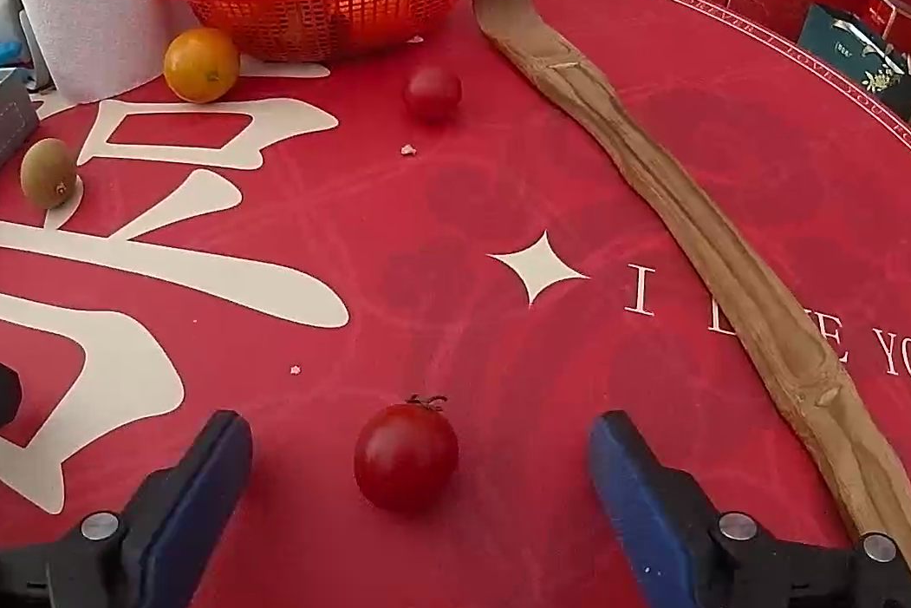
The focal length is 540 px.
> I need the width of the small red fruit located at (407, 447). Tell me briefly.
0.9 in, roughly.
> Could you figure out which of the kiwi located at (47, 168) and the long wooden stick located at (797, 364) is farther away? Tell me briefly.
The kiwi.
